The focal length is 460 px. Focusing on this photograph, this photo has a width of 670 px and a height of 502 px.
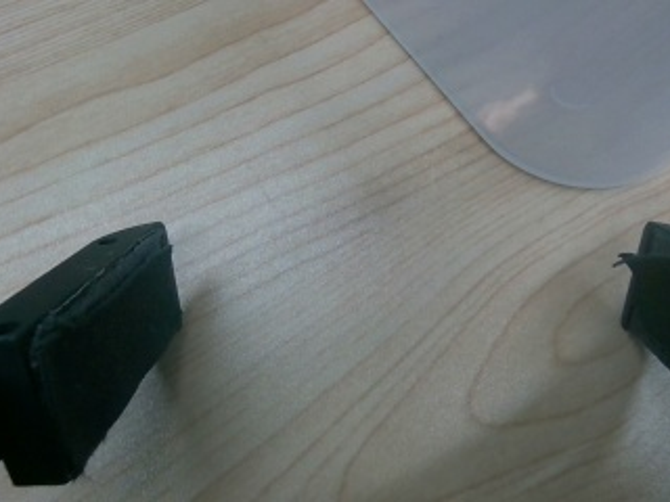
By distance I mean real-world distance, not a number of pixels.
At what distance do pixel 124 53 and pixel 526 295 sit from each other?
0.121 meters

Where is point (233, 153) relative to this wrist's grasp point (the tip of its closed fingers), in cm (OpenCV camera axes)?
(-4.3, -2.6, 0.2)

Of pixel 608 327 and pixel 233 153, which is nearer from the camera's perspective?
pixel 608 327

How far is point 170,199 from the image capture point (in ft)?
0.359

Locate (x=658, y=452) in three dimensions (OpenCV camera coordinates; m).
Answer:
(0.062, 0.039, 0.082)

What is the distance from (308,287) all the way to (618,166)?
3.13 inches

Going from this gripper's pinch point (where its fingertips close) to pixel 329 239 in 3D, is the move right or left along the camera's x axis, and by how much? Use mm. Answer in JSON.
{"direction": "left", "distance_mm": 19}

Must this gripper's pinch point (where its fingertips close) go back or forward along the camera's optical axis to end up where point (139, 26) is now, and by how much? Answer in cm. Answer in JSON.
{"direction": "forward", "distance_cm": 2.0}

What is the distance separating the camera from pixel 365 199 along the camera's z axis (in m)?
0.106

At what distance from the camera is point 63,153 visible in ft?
0.380

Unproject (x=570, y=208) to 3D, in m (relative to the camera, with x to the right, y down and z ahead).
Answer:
(0.055, -0.010, 0.102)

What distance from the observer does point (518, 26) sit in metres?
0.122

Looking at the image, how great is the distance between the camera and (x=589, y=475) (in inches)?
3.21

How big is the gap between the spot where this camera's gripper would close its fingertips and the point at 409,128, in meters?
0.033

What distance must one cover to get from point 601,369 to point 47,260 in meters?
0.122

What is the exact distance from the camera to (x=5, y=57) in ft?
0.423

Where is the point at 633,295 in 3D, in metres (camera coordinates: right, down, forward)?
(0.058, 0.009, 0.084)

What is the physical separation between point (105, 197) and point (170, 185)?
15 millimetres

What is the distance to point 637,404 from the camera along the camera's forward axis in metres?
0.085

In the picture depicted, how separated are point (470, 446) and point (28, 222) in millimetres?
109

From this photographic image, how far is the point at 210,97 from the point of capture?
120 millimetres

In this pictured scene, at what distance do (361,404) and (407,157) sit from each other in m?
0.058

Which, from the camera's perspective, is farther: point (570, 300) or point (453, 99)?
point (453, 99)

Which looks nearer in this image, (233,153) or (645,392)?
(645,392)

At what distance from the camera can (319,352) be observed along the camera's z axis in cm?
9.4
